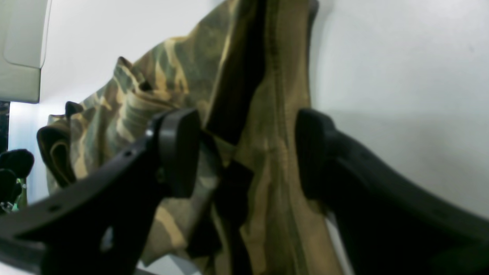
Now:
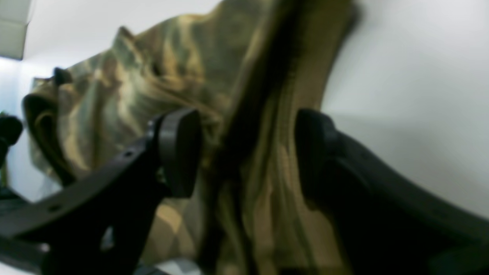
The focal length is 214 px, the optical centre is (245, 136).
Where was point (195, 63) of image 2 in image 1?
[181, 78]
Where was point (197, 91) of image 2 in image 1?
[183, 100]
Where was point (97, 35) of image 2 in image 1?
[101, 69]
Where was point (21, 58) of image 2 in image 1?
[37, 101]
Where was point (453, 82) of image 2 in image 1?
[391, 57]
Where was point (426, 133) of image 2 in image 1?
[377, 105]
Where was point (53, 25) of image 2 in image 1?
[63, 66]
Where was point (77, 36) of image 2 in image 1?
[84, 72]
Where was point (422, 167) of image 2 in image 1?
[378, 135]
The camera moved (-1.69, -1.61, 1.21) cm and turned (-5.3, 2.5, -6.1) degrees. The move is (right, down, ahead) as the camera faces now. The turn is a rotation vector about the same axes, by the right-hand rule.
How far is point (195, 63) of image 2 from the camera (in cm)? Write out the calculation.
Same point in image 1: (181, 78)
Lens distortion: small
Corrected for the turn = (181, 78) rotated by (5.3, -2.5, 6.1) degrees = (176, 48)
Shift in x = 176 - 195 = -19 px
Pixels from centre = 176 - 245 = -69 px
Depth = (focal length * move right - pixels from centre * move ahead) / shift = (214 * (-1.69) - (-69) * 1.21) / (-19) = (-361.66 - (-83.49)) / (-19) = -278.17 / (-19) = 14.6 cm
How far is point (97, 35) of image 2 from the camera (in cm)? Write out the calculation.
Same point in image 1: (101, 69)
Lens distortion: small
Corrected for the turn = (101, 69) rotated by (5.3, -2.5, 6.1) degrees = (91, 27)
Shift in y = 27 - 35 = -8 px, too small to triangulate
Depth by eye ≈ 27.6 cm
